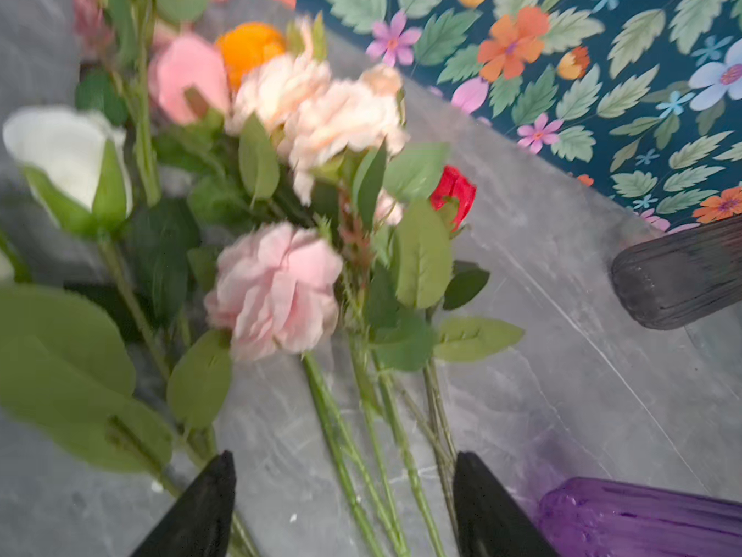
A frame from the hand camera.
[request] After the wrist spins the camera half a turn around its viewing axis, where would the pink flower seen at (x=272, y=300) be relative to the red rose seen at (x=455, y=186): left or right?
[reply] right
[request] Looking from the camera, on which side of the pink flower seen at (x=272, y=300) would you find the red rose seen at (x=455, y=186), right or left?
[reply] right
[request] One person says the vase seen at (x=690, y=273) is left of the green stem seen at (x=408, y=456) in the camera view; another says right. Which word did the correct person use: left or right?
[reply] right
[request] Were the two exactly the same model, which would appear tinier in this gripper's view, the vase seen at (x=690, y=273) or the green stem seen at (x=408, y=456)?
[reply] the vase
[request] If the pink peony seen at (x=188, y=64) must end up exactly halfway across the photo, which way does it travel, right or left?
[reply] right
